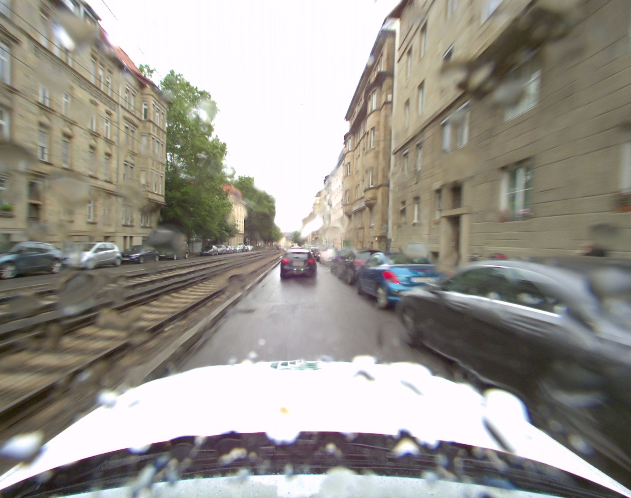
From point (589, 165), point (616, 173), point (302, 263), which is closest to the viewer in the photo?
point (616, 173)

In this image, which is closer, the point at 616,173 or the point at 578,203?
the point at 616,173

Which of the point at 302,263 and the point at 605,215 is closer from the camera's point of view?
the point at 605,215

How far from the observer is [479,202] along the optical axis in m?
11.8

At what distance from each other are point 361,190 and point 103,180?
24449 mm

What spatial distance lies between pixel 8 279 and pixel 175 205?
25.0 m

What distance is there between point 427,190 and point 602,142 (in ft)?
29.8

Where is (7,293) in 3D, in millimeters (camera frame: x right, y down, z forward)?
(-8195, 1167, 7491)

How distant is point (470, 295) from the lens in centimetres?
348

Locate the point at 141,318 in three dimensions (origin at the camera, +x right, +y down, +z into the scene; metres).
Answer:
(-3.82, 1.50, 6.42)

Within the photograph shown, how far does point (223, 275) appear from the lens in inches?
616

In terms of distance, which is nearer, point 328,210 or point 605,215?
point 605,215

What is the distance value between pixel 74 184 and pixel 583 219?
89.7ft

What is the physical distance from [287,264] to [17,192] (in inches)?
652

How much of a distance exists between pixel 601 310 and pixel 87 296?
954cm

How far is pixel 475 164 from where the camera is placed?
39.8ft

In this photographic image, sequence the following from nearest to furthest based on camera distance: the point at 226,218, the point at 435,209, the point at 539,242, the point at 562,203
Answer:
the point at 562,203, the point at 539,242, the point at 435,209, the point at 226,218

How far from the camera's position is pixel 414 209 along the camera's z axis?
726 inches

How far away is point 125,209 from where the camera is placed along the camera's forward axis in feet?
90.9

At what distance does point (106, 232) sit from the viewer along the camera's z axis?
977 inches

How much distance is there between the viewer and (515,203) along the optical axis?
10.2 m

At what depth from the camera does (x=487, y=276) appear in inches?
133

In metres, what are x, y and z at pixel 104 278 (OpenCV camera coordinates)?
(-8.38, 1.16, 11.48)
